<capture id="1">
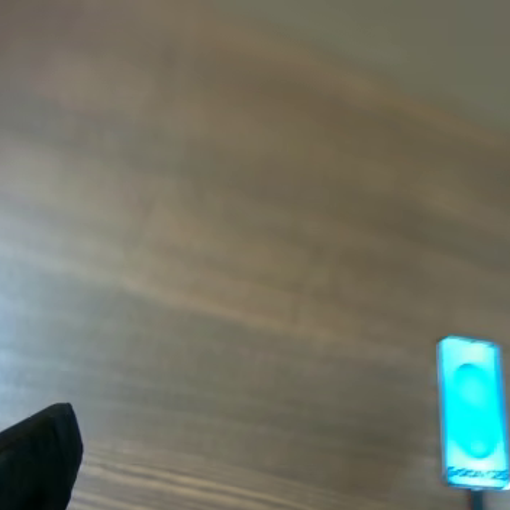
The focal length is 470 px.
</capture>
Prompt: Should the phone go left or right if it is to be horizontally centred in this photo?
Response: left

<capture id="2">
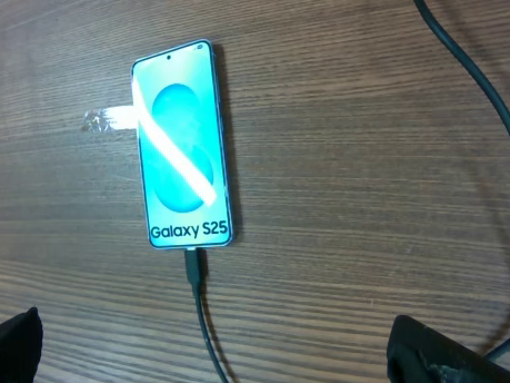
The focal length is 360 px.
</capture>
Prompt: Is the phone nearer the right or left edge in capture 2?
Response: left

